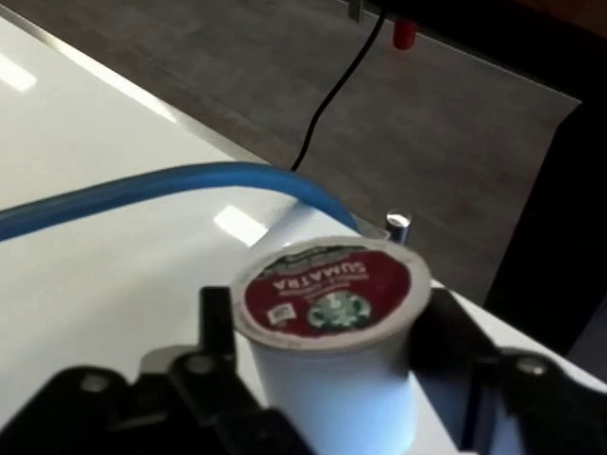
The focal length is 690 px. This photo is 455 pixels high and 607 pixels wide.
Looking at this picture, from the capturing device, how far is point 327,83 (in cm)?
174.3

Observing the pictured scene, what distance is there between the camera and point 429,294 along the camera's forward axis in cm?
16.2

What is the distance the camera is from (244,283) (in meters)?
0.174

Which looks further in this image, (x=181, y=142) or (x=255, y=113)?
(x=255, y=113)

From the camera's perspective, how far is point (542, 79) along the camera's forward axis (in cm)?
61.6

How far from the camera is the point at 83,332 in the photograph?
0.226 metres

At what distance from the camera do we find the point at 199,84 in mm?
1745

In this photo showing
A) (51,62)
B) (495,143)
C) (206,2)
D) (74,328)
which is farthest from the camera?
(206,2)

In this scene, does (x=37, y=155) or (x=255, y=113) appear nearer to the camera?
(x=37, y=155)

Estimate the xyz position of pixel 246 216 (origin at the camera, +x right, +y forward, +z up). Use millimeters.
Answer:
(-21, 257, 4)

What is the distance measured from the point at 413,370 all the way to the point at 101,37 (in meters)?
1.878

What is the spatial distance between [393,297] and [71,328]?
0.119 m

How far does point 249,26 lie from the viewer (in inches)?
74.04

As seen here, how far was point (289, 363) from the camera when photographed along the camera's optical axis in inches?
6.26

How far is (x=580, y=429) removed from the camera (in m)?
0.105

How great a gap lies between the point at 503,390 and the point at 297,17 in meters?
1.870

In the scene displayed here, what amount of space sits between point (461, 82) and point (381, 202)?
42.4 cm

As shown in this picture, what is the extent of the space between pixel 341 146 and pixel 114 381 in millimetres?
1537

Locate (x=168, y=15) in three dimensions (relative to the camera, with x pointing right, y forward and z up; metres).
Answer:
(-0.377, 1.917, 0.589)

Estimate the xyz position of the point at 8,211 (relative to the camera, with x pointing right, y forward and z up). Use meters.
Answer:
(-0.081, 0.181, 0.005)

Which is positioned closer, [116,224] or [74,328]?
[74,328]

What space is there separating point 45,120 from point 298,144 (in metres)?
1.340

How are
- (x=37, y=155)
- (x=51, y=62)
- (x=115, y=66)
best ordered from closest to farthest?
(x=37, y=155)
(x=51, y=62)
(x=115, y=66)
